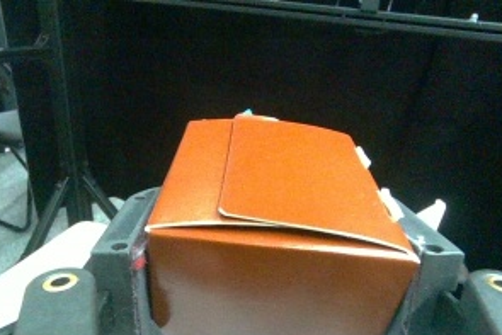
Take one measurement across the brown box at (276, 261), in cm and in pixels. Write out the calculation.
Real size ≈ 5.3 cm
Opposite edges: (151, 263), (418, 259)
Size in pixels = √((418 − 151)² + (263 − 259)²) = 267 px
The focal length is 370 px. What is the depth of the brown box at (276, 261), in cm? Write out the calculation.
Depth = focal length × real size / size in pixels = 370 × 5.3 / 267 = 7.3 cm
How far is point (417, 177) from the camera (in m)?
1.076
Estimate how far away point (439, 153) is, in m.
1.030
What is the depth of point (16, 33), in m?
1.189
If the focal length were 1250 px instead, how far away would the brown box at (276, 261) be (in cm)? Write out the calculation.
Depth = focal length × real size / size in pixels = 1250 × 5.3 / 267 = 24.8 cm
